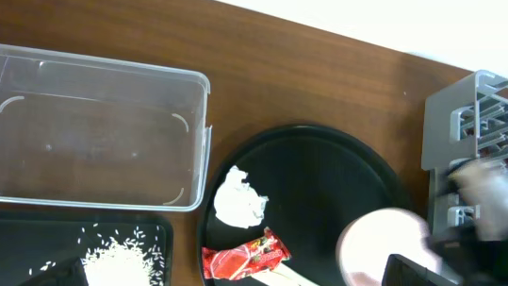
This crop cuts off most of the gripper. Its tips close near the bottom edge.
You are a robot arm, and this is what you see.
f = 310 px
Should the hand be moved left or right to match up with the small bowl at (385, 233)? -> Right.
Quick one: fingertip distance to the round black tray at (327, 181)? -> 17.5 in.
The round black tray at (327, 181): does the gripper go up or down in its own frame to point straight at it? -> Down.
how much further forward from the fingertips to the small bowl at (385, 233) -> 10.5 in.
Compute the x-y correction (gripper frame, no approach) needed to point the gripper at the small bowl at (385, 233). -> Right by 8.0 in / down by 7.9 in.
